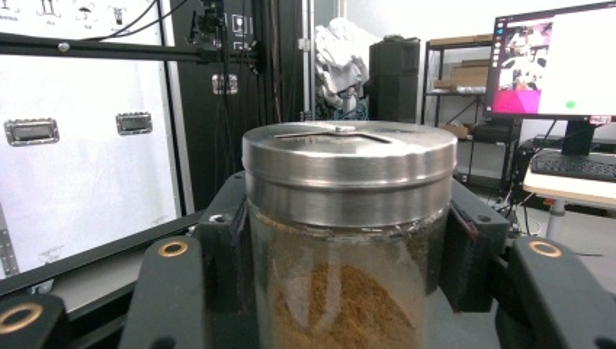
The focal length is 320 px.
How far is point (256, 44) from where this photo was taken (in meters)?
1.108

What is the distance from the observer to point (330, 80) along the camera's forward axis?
243.8 cm

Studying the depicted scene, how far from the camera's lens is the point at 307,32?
7.294 feet

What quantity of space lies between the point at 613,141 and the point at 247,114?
2350 mm

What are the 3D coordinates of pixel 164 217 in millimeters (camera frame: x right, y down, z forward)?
(-805, 245, 1776)

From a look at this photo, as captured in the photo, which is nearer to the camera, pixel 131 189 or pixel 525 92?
pixel 525 92

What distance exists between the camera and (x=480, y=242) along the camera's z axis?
2.88 inches

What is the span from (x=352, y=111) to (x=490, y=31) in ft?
4.261

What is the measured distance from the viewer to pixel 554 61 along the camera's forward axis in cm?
105.2

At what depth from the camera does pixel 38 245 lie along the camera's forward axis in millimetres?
1389

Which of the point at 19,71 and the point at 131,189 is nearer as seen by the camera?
the point at 19,71

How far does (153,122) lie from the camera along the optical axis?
162.1cm

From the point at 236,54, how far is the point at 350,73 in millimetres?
1600

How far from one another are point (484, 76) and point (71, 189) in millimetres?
2770

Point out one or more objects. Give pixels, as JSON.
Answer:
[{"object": "jar", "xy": [349, 290]}]

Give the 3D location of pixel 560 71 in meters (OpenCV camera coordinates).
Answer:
(0.842, -0.340, 1.045)

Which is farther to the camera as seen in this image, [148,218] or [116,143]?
[148,218]

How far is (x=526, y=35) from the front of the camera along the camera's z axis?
1.092m
